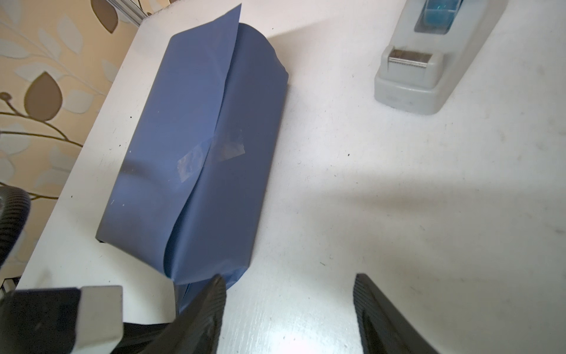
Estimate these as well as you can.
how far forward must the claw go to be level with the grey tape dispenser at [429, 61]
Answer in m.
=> 0.077
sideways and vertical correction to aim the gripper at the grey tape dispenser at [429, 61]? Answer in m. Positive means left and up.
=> [-0.089, +0.090]
